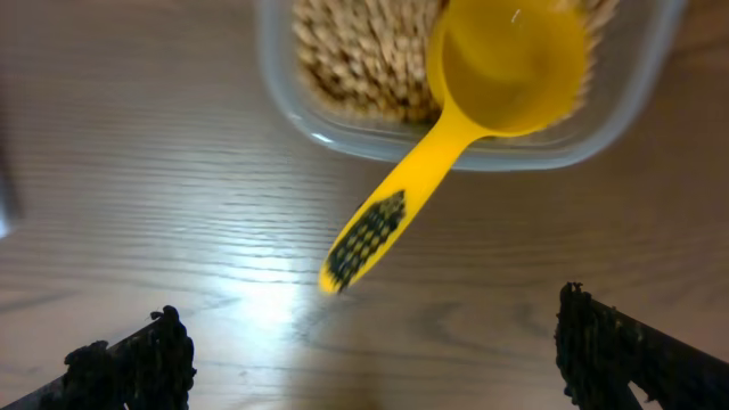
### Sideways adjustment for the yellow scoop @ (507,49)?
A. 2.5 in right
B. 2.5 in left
A. 2.5 in right

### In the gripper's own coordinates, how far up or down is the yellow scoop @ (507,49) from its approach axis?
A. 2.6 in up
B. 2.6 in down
A. 2.6 in up

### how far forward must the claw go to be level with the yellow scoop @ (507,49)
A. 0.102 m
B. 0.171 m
A. 0.102 m

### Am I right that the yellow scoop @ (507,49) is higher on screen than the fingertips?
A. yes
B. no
A. yes

